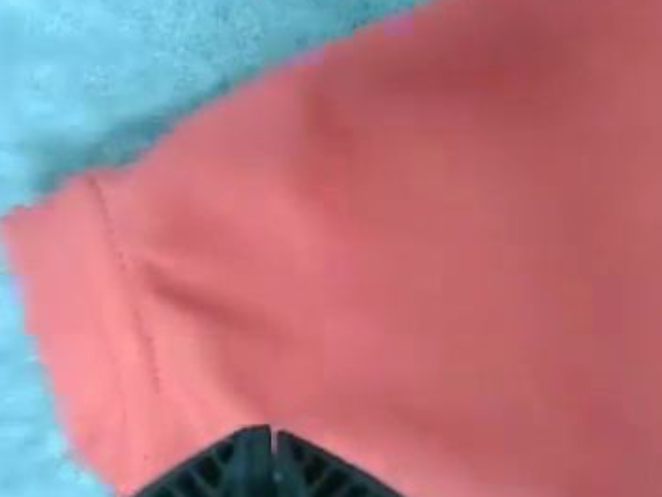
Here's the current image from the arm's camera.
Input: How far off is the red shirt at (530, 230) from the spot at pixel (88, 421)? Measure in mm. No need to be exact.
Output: 120
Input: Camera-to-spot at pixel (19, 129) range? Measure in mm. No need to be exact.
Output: 218
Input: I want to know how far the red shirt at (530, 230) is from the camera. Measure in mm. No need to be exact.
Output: 212
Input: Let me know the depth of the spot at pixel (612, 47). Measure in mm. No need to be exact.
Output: 205
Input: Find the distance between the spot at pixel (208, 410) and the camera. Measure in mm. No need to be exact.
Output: 211
